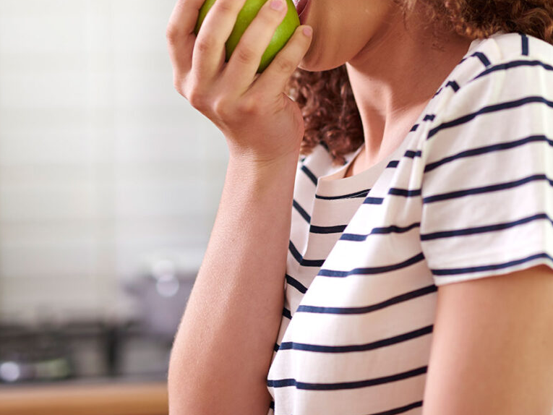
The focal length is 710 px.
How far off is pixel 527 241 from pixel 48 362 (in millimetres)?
1443

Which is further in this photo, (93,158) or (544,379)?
(93,158)

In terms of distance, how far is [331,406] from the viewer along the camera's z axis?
59cm

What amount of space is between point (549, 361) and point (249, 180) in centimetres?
37

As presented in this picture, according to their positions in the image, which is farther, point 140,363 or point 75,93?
point 75,93

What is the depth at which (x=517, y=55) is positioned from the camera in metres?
0.52

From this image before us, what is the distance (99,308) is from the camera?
2.19m

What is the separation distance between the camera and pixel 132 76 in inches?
84.0

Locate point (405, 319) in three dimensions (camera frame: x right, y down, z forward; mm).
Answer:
(103, 89, 568)

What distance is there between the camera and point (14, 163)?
2.13m

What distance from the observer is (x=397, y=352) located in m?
0.58

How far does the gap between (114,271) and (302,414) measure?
5.48ft

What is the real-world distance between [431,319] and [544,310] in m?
0.11

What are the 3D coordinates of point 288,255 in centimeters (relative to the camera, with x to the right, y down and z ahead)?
(1, 5, 76)

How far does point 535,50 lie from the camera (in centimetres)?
52

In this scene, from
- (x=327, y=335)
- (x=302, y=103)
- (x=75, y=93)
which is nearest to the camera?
(x=327, y=335)

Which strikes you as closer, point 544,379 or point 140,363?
point 544,379

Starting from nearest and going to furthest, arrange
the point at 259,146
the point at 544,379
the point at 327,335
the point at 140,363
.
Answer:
the point at 544,379 < the point at 327,335 < the point at 259,146 < the point at 140,363

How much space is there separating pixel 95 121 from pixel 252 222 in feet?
4.98

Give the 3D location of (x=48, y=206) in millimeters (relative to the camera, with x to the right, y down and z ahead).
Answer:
(-685, -3, 2150)

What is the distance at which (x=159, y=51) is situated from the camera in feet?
7.00

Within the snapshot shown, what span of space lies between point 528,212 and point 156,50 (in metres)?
1.81

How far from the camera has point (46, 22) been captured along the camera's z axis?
2.09 meters
